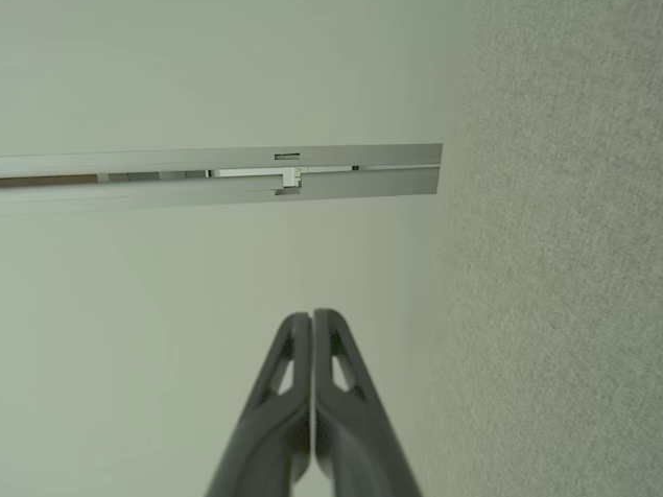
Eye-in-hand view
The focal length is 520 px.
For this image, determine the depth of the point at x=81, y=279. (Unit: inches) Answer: Depth: 30.2 inches.
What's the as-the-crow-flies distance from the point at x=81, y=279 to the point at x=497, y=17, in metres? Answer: About 0.683 metres.
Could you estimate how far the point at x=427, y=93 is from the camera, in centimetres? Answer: 71.0 centimetres.
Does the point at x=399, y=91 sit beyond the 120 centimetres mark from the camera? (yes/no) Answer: No
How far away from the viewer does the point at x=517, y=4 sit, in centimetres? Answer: That's 28.0 centimetres.
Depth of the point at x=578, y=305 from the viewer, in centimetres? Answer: I'd say 22.3 centimetres.
